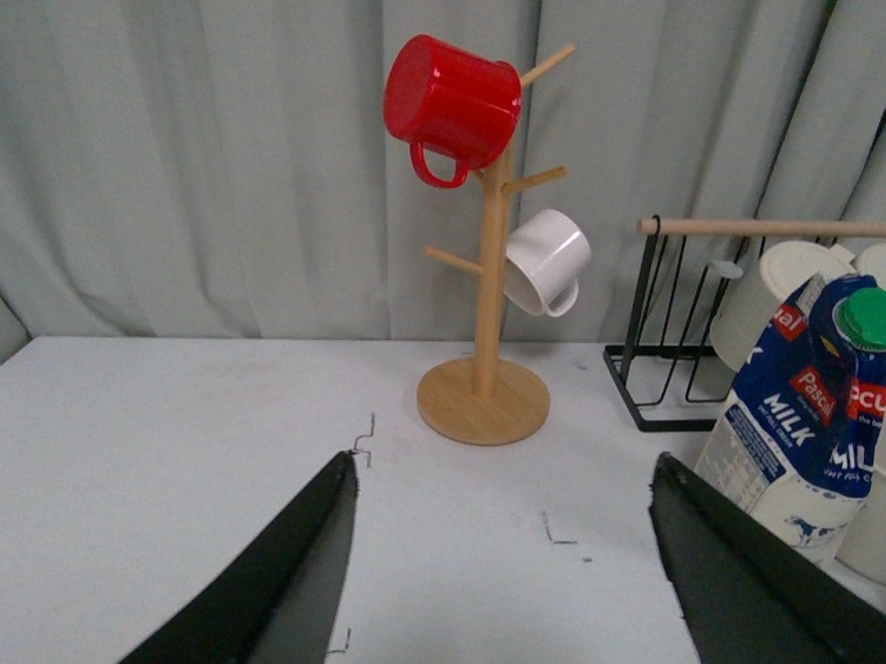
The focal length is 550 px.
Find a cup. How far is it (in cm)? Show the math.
Position in the image: (548, 249)
Edges: (527, 311), (561, 213)
Span in pixels = sqrt((561 - 527)**2 + (311 - 213)**2) = 104 px
Actual span ~ 8.9 cm
Distance = focal length * actual span / span in pixels = 550 * 8.9 / 104 = 47.1 cm
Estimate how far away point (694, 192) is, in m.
0.52
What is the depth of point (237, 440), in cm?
48.1
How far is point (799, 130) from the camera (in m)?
0.48
